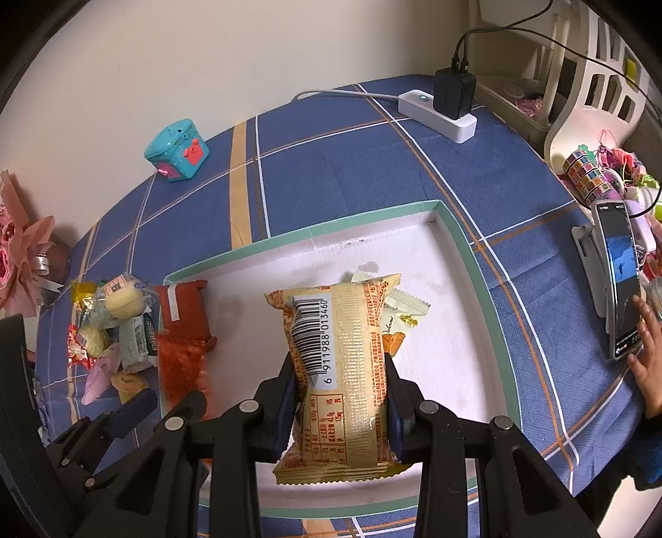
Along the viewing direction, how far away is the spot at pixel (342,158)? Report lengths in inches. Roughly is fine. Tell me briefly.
The camera is 11 inches from the spot at pixel (342,158).
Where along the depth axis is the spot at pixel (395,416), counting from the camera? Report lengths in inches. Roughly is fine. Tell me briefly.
3 inches or so.
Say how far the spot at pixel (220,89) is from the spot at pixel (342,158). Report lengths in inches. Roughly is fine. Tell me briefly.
It comes to 11 inches.
